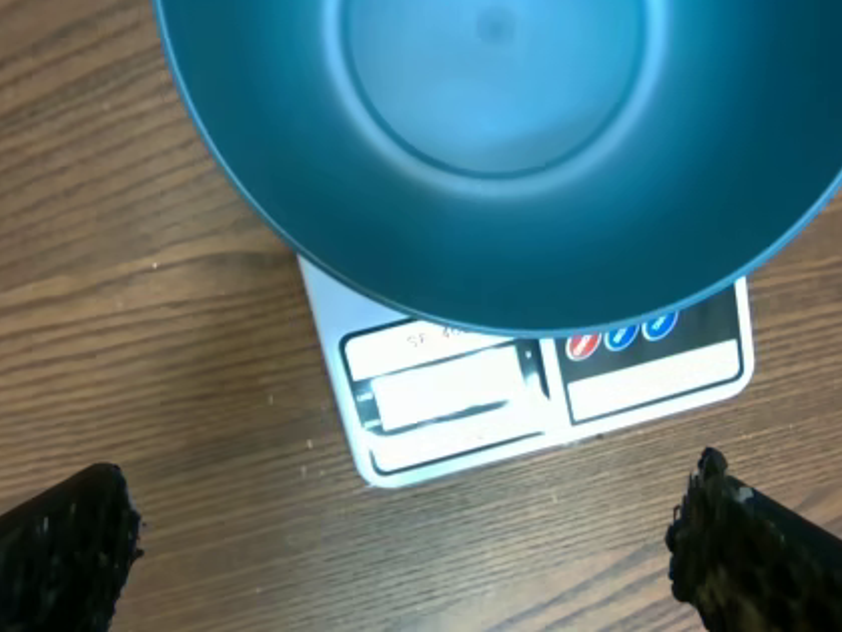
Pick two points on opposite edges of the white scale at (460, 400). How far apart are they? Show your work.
Actual span ≈ 15.2 cm
Edges: (329, 373), (739, 390)
Apparent span = √((739 - 329)² + (390 - 373)²) = 410 px
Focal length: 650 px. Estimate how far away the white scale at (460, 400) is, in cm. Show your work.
Distance from the camera = focal length · actual span / apparent span = 650 · 15.2 / 410 = 24.1 cm
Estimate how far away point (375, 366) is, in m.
0.226
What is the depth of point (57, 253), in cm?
23.4
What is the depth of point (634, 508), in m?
0.260
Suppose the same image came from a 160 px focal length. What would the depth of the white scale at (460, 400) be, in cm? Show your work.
Distance from the camera = focal length · actual span / apparent span = 160 · 15.2 / 410 = 5.9 cm
